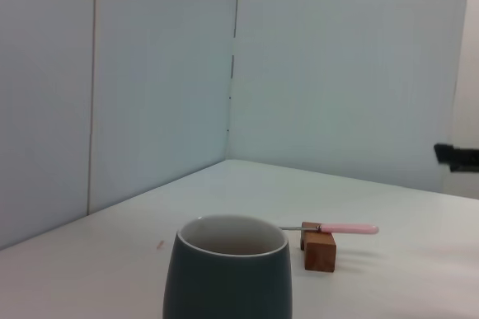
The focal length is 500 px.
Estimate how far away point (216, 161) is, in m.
0.969
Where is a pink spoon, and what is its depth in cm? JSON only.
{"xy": [345, 228], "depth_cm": 52.4}
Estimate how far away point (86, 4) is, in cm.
57.9
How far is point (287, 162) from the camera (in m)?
0.969
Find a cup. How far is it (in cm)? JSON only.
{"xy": [229, 271], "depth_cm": 30.6}
